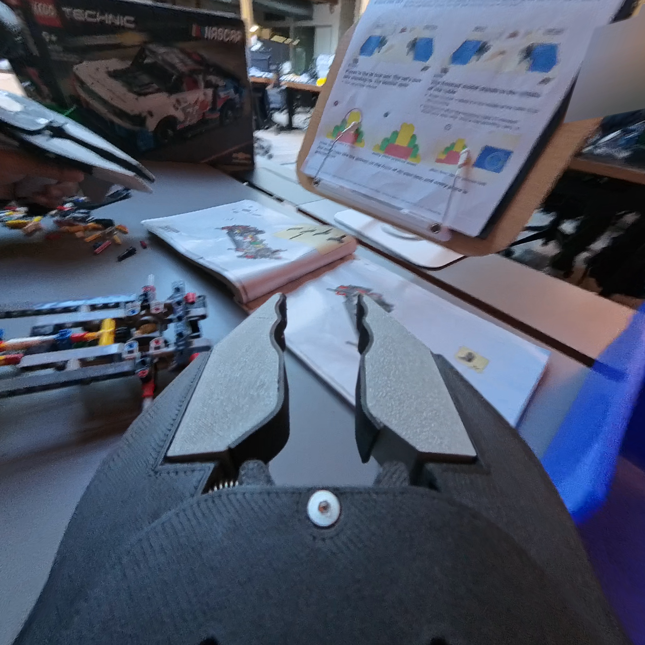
Query: between the dark product box at pixel (146, 80) and the wooden document stand at pixel (499, 237) which is further from camera
Result: The dark product box.
Query: Okay, the spot at (87, 64) versus the partly built brick chassis at pixel (104, 335): which one's closer to the camera?
Result: The partly built brick chassis at pixel (104, 335).
Query: Find how much deeper the spot at (618, 187) is than the spot at (407, 413) in this image.
Result: 1030 mm.
Query: What's the z-distance of the spot at (471, 399) from the camera?
Result: 77 mm.
Query: Estimate the distance that separates the partly built brick chassis at pixel (104, 335) and the wooden document stand at pixel (499, 237).
Result: 376 mm.
Query: what's the gap in depth from the spot at (581, 343) to the spot at (231, 17)
Result: 231 mm.
Query: Where along the depth axis is the spot at (27, 259), counting from the camera?
Result: 322 mm.
